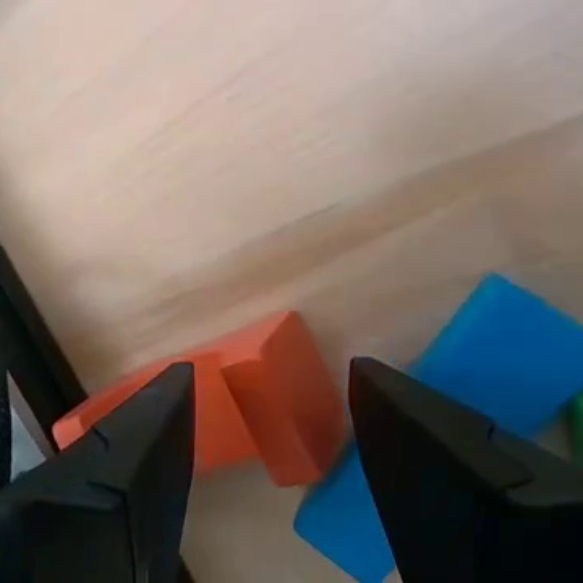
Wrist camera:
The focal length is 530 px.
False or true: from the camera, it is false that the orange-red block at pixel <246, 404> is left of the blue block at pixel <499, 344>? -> False
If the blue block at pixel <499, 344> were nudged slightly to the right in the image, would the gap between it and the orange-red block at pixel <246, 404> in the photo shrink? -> No
